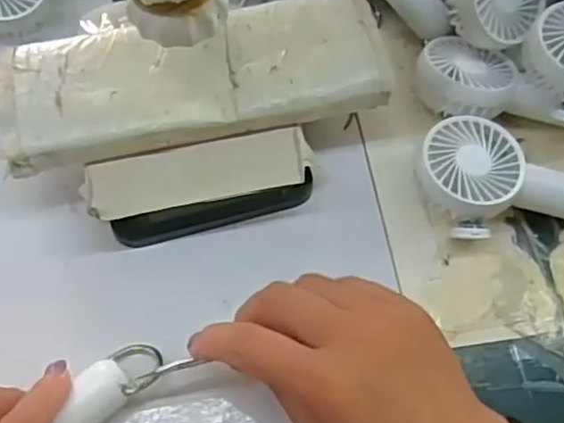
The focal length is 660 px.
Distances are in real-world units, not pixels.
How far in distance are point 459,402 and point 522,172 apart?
0.14 metres

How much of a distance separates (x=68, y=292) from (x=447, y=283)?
20.8 cm

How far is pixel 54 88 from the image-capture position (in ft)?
1.15

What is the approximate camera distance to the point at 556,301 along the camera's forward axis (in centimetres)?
35.9

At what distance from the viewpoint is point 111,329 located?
35.7 cm

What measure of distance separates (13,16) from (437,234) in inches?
11.69

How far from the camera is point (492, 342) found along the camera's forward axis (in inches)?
13.90

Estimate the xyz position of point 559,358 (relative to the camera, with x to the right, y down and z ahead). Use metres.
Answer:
(0.143, 0.075, 0.348)

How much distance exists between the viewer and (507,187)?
354mm

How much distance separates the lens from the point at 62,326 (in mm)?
355

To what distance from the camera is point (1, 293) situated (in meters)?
0.36

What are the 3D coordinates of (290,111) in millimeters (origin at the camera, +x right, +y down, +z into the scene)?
(4, -55, 357)

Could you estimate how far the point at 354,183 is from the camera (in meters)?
0.39

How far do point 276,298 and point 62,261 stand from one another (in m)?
0.14

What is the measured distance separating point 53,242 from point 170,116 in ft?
0.34

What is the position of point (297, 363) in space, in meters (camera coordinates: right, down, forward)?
(0.006, 0.062, 0.272)

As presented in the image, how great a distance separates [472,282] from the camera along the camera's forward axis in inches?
14.32

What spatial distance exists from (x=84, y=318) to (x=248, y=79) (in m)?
0.16
